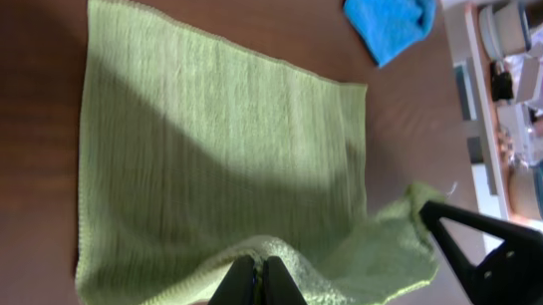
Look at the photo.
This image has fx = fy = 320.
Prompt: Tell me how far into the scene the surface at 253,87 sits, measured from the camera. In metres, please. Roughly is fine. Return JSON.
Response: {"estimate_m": 0.27}

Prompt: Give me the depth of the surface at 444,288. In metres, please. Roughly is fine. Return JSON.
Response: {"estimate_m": 0.56}

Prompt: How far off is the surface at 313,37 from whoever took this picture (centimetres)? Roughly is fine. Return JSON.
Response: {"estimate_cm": 36}

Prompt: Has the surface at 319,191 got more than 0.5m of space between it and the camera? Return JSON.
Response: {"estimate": false}

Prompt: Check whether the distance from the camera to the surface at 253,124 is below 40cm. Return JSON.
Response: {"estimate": true}

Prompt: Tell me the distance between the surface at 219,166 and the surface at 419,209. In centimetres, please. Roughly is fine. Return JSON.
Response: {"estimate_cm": 17}

